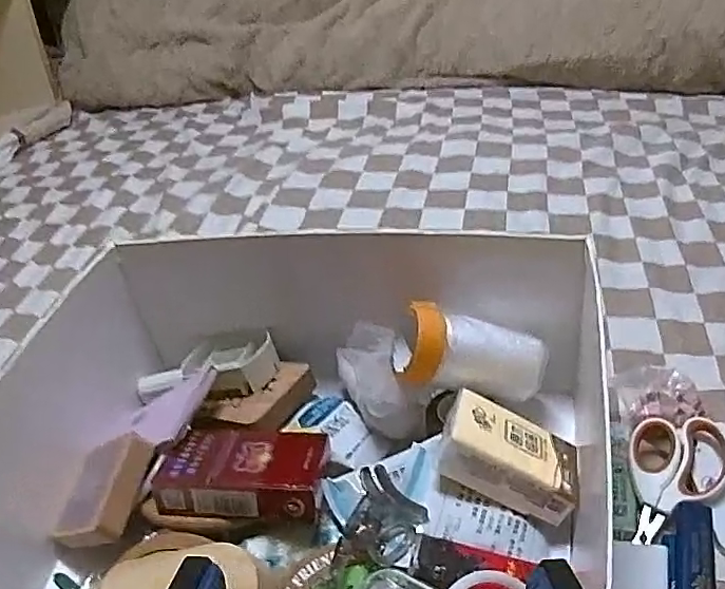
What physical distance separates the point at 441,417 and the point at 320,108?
24.52 inches

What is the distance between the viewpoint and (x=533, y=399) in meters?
0.397

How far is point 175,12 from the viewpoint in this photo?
97.3cm

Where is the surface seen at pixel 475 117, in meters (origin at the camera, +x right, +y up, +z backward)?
(0.142, 0.230, -0.807)

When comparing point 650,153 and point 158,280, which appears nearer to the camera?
point 158,280

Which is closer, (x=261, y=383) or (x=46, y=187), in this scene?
(x=261, y=383)

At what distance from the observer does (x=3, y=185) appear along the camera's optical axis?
84.0 cm

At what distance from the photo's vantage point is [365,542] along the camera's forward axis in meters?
0.294

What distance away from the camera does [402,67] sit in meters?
0.930

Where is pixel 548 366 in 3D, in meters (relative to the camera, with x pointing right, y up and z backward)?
(0.113, -0.042, -0.382)

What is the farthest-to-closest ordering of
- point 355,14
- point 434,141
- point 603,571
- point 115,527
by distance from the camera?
point 355,14
point 434,141
point 115,527
point 603,571

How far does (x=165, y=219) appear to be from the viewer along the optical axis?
0.693m

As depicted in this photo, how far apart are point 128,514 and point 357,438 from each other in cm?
14.1

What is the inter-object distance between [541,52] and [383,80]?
0.235m

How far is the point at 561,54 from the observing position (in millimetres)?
856

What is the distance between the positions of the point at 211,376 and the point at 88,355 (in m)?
0.087

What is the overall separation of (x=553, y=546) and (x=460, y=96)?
0.701 m

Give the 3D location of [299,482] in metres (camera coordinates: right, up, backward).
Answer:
(-0.032, -0.092, -0.311)

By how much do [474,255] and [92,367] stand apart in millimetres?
250

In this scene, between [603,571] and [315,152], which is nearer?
[603,571]

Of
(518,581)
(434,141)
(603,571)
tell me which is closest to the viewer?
(603,571)

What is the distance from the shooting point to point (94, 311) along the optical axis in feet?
1.323

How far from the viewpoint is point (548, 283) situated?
14.09 inches
